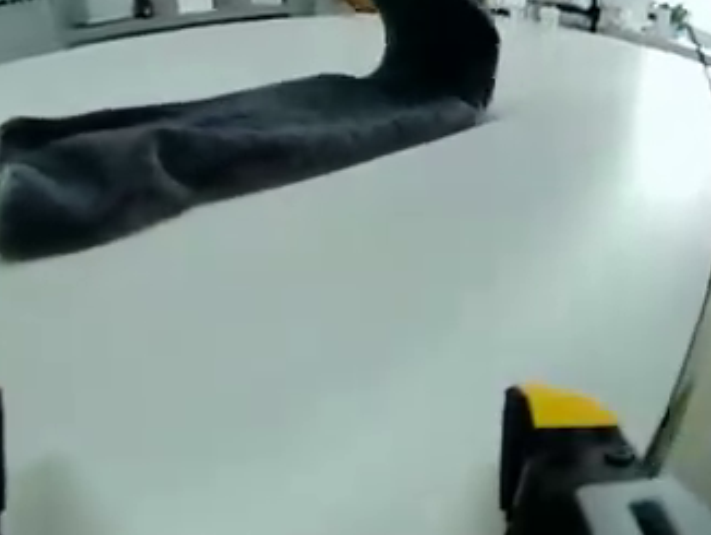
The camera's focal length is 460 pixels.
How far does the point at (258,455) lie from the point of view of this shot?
Roughly 13.4 centimetres.
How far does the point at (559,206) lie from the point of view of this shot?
Roughly 28.2 centimetres.
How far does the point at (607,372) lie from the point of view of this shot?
Roughly 16.5 centimetres.
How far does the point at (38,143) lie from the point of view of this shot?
Roughly 26.7 centimetres.
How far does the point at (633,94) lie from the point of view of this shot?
Roughly 60.6 centimetres.
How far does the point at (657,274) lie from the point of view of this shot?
Roughly 22.0 centimetres.
